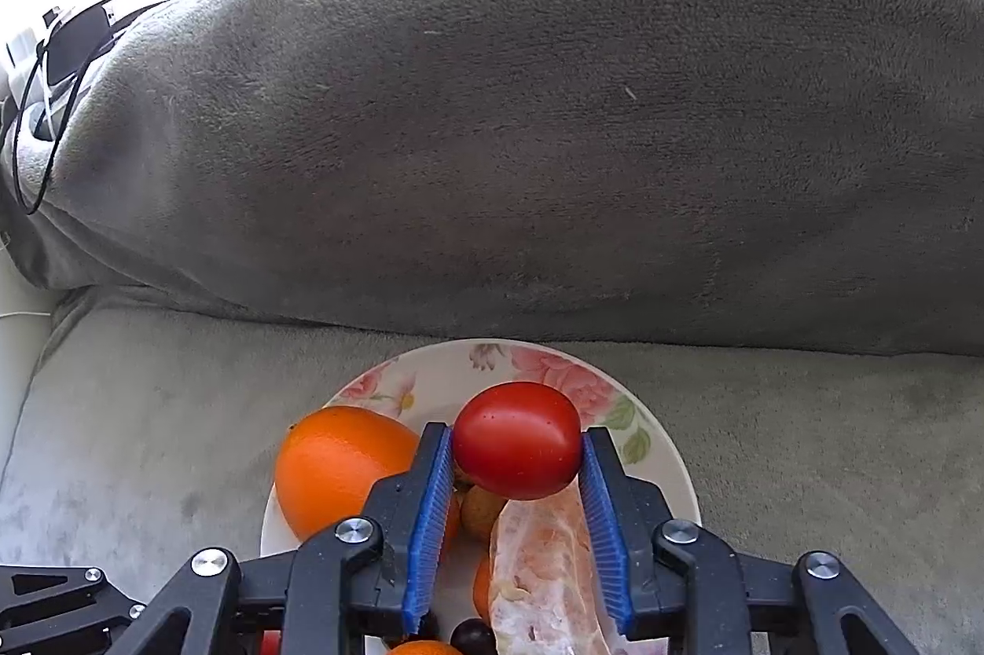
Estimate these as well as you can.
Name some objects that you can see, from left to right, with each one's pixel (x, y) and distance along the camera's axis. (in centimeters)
orange fruit: [328, 463]; 15.2 cm
brown round fruit: [480, 509]; 17.2 cm
orange fruit: [481, 582]; 15.4 cm

